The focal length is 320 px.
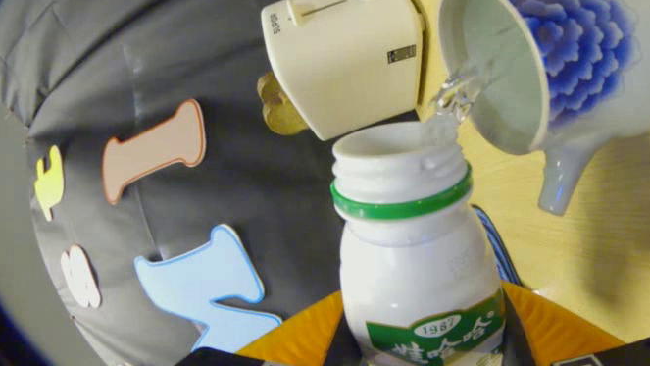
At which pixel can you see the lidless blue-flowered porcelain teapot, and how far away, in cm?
(569, 58), 5.0 cm

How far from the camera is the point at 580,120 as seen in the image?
60mm

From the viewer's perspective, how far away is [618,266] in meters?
0.13

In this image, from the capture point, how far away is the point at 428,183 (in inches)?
2.99

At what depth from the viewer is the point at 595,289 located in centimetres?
16.5

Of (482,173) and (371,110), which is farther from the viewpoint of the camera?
(371,110)

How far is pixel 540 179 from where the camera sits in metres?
0.20

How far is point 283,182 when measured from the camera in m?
0.54

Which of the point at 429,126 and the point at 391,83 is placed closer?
the point at 429,126

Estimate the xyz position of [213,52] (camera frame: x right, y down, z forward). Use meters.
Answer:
(-0.214, -0.244, 0.487)

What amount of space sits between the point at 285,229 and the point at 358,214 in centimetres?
46.3

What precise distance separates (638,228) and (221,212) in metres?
0.58

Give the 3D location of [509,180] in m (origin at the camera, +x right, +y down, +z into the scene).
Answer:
(0.171, 0.000, 0.257)

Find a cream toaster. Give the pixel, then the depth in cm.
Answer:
[342,53], 28.1 cm

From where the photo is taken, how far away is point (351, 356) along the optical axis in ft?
0.33

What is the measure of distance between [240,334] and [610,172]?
2.037 ft

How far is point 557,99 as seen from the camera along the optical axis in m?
0.06

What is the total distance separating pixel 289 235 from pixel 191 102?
0.33m

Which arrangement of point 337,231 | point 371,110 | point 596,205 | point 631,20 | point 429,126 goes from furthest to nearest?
point 337,231, point 371,110, point 596,205, point 429,126, point 631,20

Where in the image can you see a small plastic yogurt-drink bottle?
[418,274]
